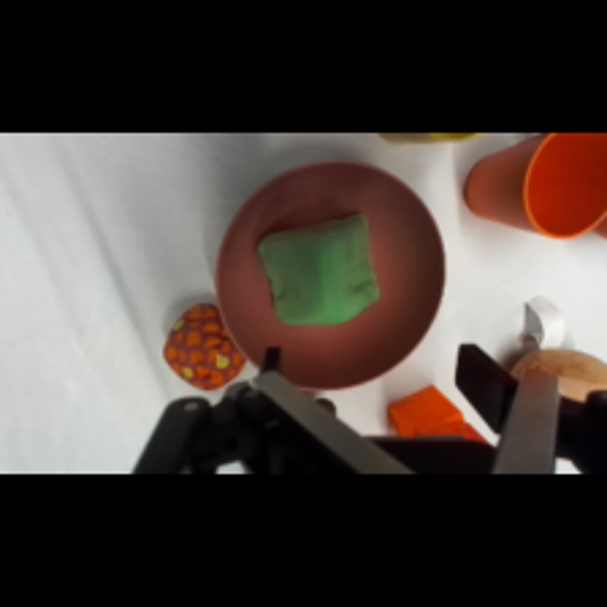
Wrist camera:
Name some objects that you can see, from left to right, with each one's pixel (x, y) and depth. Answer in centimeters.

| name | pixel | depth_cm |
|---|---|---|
| orange patterned ball | [199, 345] | 25.0 |
| green cloth bag | [323, 275] | 24.9 |
| reddish brown plate | [407, 242] | 27.0 |
| orange block | [426, 413] | 32.8 |
| white plastic object | [543, 323] | 32.9 |
| orange cup | [554, 185] | 28.1 |
| wooden round object | [578, 375] | 30.1 |

